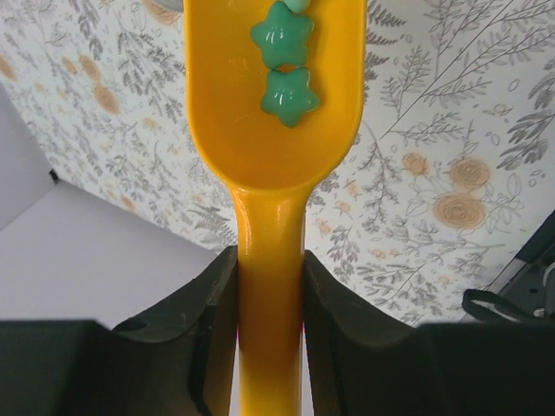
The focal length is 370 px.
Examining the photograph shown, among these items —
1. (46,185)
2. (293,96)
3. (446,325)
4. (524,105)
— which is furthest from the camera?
(46,185)

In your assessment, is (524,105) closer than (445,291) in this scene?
Yes

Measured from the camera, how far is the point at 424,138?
0.277 metres

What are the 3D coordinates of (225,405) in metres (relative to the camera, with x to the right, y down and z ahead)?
(-0.014, 0.052, 0.098)

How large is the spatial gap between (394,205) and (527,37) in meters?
0.165

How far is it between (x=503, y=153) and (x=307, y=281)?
21.4 cm

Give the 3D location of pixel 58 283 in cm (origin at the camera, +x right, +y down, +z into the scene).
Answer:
(-36.2, 12.5, 60.5)

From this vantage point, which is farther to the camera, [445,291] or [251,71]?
[445,291]

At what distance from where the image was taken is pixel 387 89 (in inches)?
10.41

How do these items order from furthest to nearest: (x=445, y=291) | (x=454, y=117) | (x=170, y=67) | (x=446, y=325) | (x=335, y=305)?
(x=445, y=291), (x=170, y=67), (x=454, y=117), (x=335, y=305), (x=446, y=325)

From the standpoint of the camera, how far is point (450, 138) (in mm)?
267

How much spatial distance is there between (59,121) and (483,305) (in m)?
0.600

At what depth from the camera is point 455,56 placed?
0.228 m

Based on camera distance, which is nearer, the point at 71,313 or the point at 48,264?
the point at 71,313

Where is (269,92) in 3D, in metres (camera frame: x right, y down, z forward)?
(-0.002, -0.036, 0.116)

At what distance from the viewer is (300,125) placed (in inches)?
4.70

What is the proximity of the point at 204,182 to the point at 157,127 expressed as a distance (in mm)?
86

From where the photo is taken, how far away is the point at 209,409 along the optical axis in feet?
0.242

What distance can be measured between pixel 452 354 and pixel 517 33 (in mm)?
236

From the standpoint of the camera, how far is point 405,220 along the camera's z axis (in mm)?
344

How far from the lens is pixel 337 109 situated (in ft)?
0.384

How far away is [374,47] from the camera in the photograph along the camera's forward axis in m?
0.248

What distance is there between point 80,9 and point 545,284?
0.481 meters
